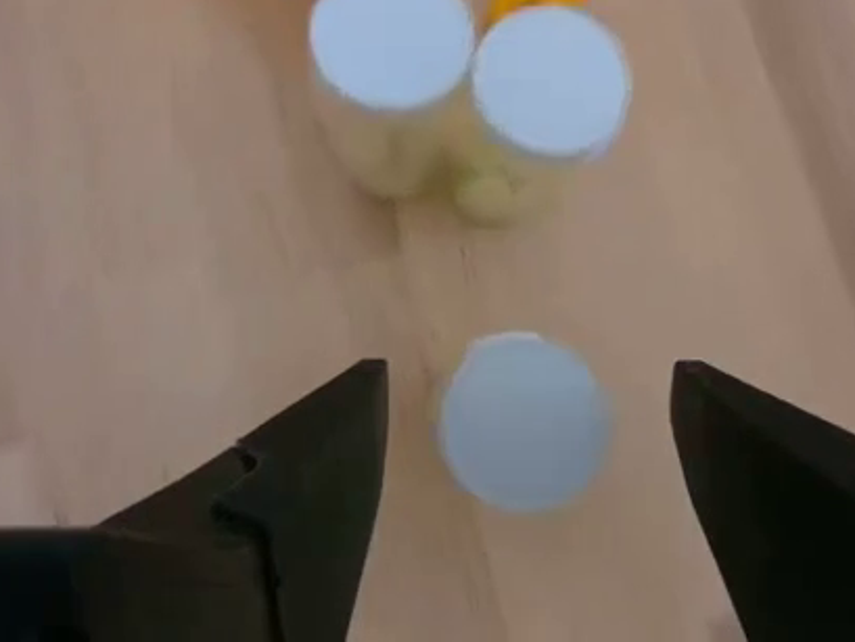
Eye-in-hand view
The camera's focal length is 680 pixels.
<question>Reading the image from its right edge, does the small white-capped bottle at x=527, y=419 come later than the white cap at x=391, y=21?</question>
<answer>no</answer>
<question>If the small white-capped bottle at x=527, y=419 should be pushed toward the white cap at x=391, y=21, do the fingers go on its right or left side in the camera image?</question>
<answer>right</answer>
